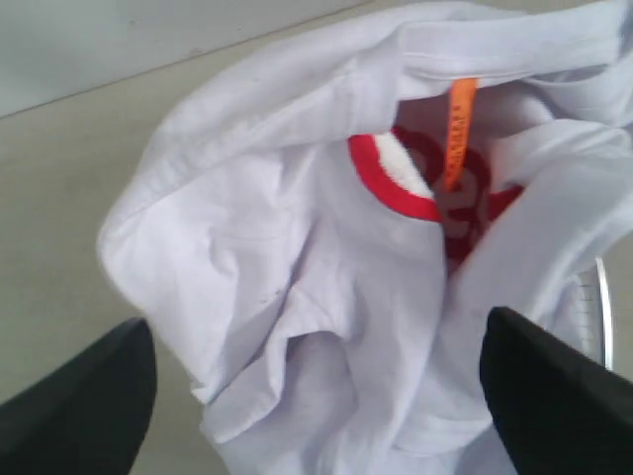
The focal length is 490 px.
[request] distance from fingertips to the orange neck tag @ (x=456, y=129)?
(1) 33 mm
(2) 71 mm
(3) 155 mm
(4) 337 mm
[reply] 3
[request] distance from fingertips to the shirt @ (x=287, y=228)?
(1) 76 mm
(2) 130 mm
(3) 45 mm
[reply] 2
